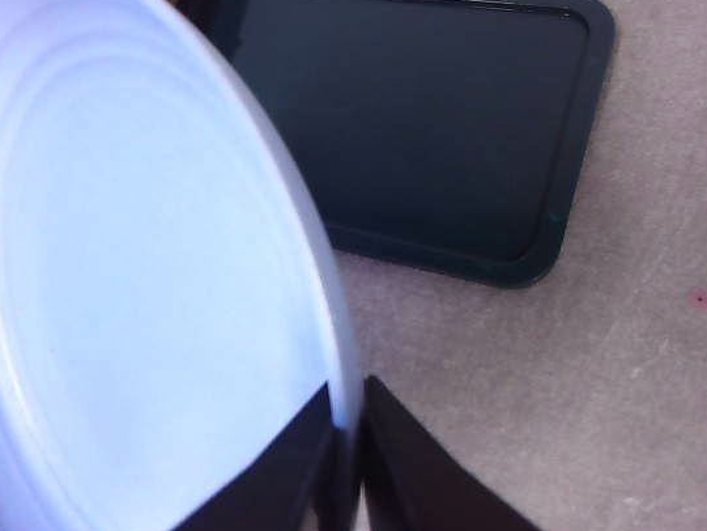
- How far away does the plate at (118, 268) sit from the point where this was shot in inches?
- 6.9 in
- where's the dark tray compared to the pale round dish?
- the dark tray is next to the pale round dish, partly hidden behind it.
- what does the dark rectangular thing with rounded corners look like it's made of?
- looks like dark plastic
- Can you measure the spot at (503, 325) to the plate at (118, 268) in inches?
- 7.3 in
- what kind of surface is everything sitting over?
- it's a greyish, slightly mottled surface with a few marks on it.
